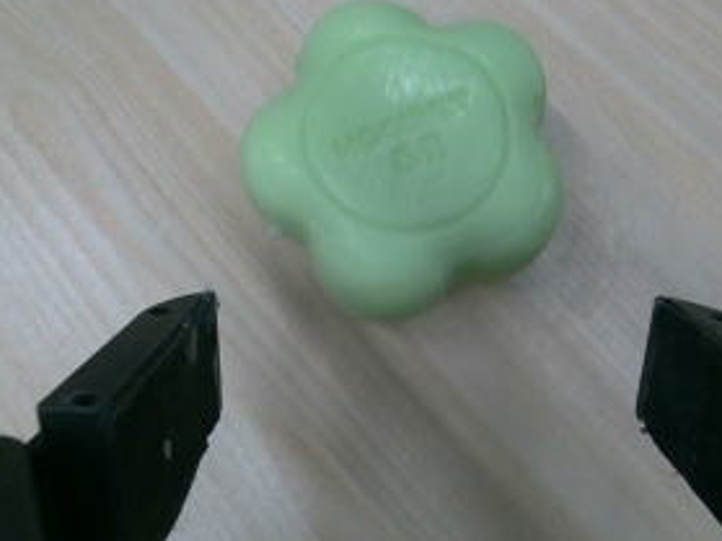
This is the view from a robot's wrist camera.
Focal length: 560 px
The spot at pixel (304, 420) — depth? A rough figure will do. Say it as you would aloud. Five inches
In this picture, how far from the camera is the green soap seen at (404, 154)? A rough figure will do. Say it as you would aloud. Four inches
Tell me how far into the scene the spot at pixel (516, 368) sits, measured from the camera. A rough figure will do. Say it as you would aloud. Five inches
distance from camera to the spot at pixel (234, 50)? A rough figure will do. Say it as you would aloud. Six inches
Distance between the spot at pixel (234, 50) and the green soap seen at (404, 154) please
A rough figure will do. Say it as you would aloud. Three inches
